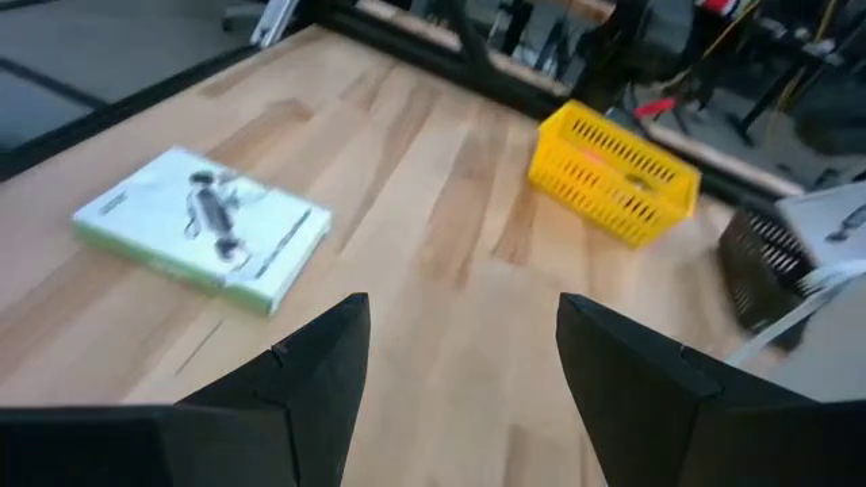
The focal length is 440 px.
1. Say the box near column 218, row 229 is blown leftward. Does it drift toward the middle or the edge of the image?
the edge
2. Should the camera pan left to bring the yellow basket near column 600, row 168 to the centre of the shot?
no
